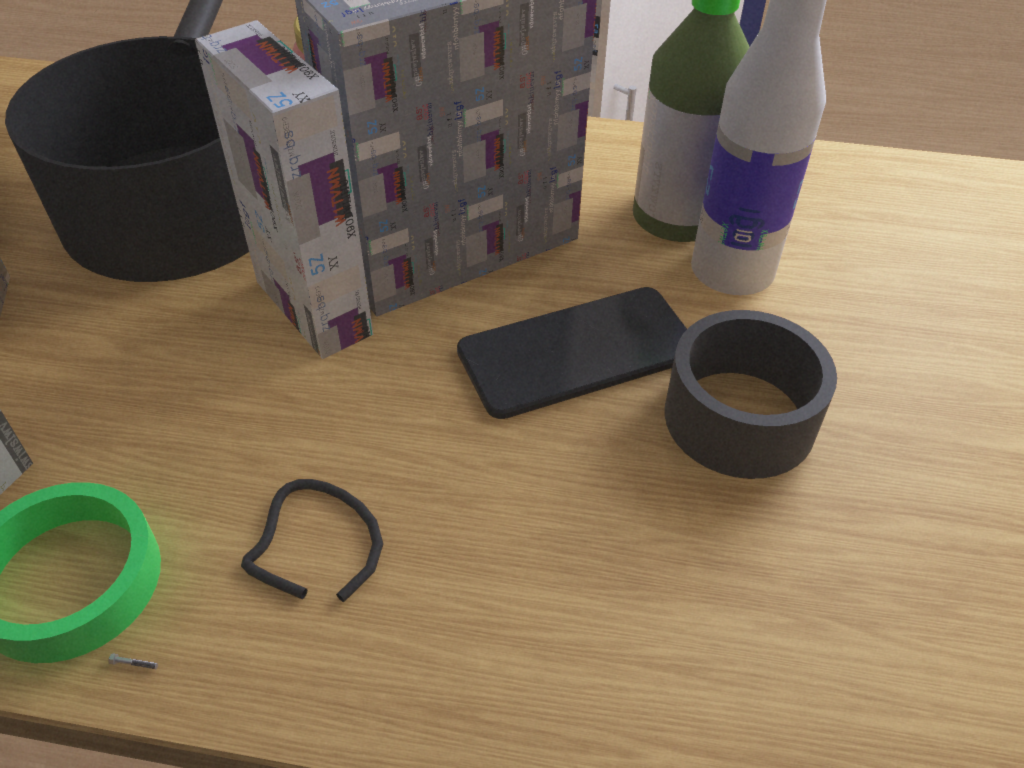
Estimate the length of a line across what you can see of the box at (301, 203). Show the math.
Real size ≈ 20.0 cm
Edge pixels: (255, 21), (339, 350)
Size in pixels = √((339 - 255)² + (350 - 21)²) = 340 px
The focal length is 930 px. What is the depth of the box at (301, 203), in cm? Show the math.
Depth = focal length × real size / size in pixels = 930 × 20.0 / 340 = 54.7 cm
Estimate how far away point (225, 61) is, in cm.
49.9
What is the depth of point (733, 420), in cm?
50.7
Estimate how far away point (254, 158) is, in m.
0.525
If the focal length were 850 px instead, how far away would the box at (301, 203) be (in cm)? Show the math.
Depth = focal length × real size / size in pixels = 850 × 20.0 / 340 = 50.0 cm
